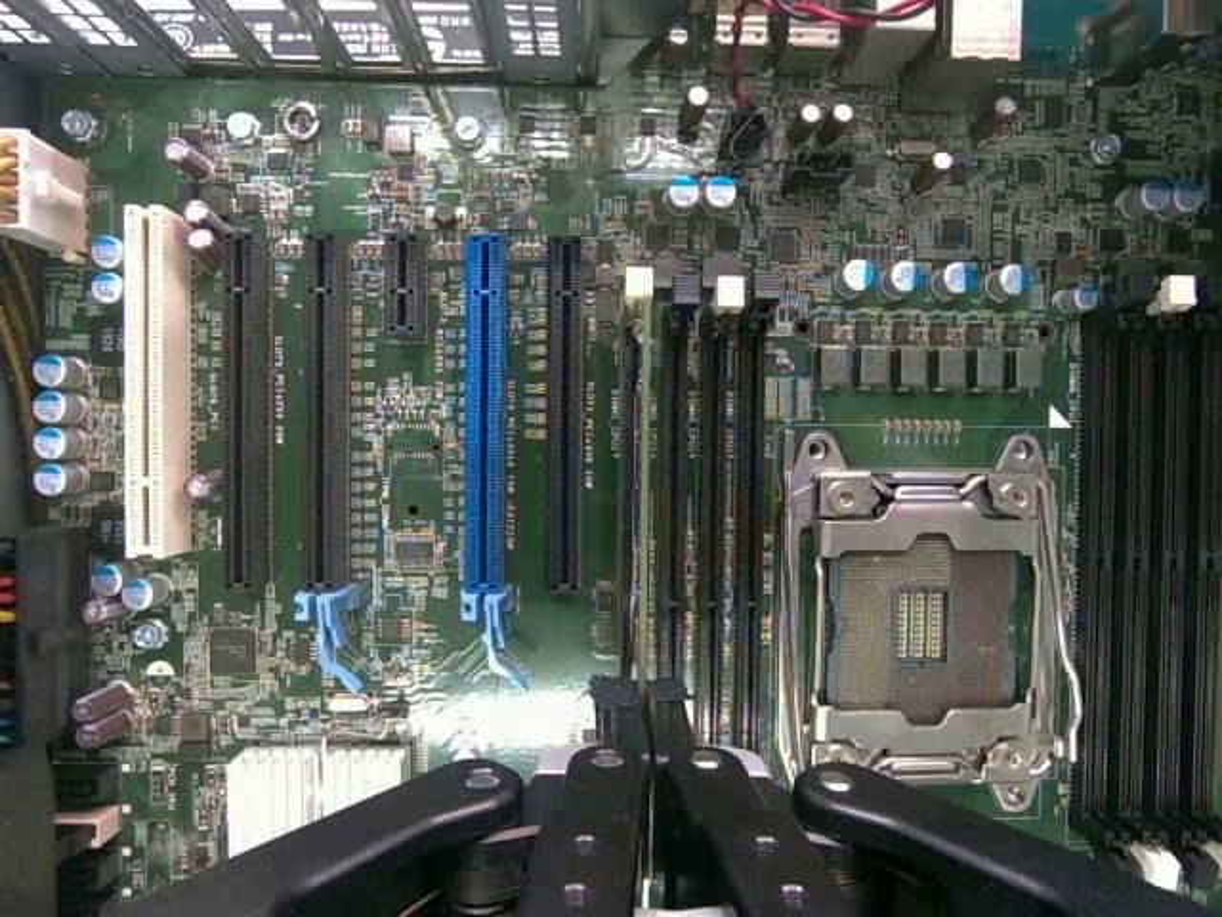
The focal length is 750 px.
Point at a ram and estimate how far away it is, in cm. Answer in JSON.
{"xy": [648, 497], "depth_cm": 19.4}
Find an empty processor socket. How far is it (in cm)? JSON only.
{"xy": [925, 612], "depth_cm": 20.0}
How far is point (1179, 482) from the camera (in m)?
0.203
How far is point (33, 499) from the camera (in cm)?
19.1
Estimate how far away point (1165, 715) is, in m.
0.203
